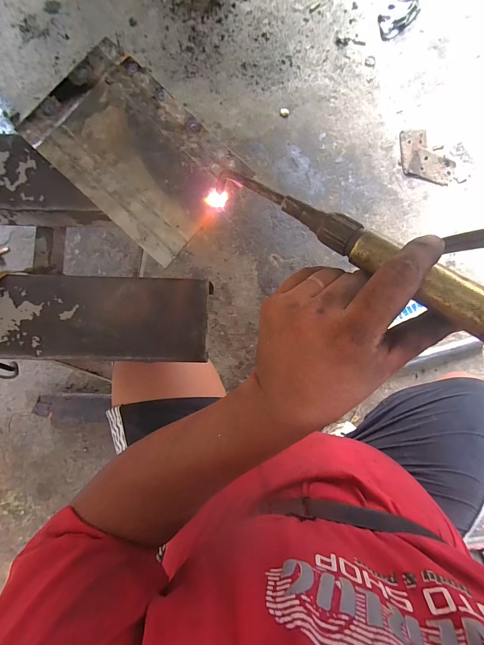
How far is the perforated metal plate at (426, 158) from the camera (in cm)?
87.5
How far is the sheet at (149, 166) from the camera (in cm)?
35.5
